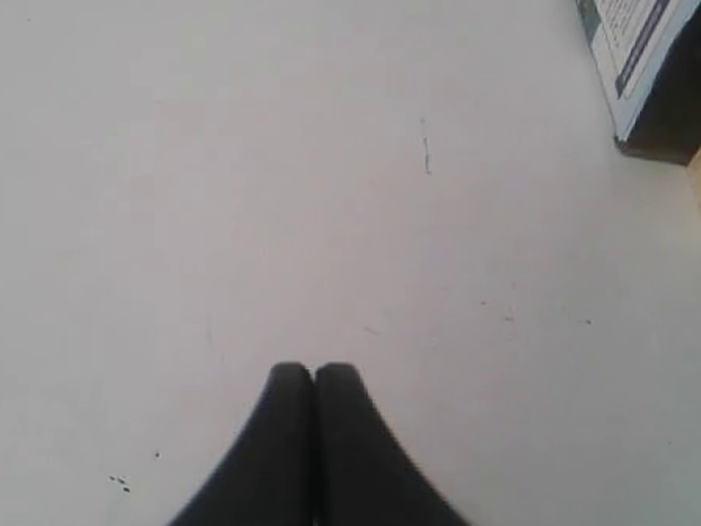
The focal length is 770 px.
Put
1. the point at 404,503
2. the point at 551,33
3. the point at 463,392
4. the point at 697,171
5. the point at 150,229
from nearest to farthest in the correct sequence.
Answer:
1. the point at 404,503
2. the point at 463,392
3. the point at 150,229
4. the point at 697,171
5. the point at 551,33

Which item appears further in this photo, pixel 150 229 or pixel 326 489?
pixel 150 229

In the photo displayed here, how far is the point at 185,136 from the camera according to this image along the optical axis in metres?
0.41

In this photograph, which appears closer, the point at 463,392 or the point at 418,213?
the point at 463,392

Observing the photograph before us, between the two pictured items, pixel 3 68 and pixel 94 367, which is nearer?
pixel 94 367

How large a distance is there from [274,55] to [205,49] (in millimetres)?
42

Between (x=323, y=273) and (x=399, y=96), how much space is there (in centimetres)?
14.9

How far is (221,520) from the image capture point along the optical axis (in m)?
0.08

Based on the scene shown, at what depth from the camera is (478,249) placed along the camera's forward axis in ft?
1.28

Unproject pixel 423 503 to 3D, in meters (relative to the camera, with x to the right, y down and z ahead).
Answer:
(0.007, 0.024, 0.081)

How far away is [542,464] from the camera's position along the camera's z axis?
320 millimetres

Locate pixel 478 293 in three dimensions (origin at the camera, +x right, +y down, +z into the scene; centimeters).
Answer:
(6.0, 1.4, 37.1)

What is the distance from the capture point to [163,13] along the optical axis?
47.4 centimetres

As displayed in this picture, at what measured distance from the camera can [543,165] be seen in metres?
0.44

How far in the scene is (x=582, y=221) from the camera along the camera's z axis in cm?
41.5

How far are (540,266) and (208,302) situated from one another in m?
0.17

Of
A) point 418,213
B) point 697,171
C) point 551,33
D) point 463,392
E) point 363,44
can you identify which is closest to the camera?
point 463,392

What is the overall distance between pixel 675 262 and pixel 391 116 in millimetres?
169

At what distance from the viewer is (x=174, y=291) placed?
0.34m

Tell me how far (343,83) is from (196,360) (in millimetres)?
212

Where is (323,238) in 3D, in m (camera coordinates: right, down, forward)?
(-0.013, -0.012, 0.377)

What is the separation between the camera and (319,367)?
32.4cm
